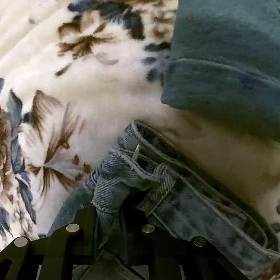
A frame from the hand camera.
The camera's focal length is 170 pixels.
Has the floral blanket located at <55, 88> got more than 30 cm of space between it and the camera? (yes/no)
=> No.
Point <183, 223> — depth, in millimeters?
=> 101 mm.
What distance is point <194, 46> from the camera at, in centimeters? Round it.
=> 8 cm.
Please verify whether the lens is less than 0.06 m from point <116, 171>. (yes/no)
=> No.
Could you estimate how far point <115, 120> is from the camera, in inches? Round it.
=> 5 in.
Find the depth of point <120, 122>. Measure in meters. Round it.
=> 0.12 m.
